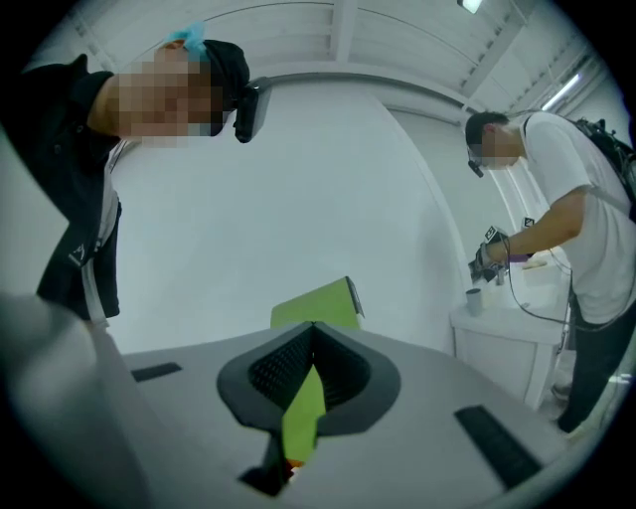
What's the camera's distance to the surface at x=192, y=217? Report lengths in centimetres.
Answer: Roughly 60.9 centimetres from the viewpoint.
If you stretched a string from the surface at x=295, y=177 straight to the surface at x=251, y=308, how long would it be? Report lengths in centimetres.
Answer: They're about 60.6 centimetres apart.
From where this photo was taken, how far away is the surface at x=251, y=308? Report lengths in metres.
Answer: The surface at x=251, y=308 sits about 0.538 metres away.
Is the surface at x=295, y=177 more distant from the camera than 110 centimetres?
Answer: No.
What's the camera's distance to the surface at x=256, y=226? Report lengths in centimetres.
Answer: Depth: 61.1 centimetres.
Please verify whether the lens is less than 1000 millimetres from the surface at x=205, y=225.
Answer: Yes.
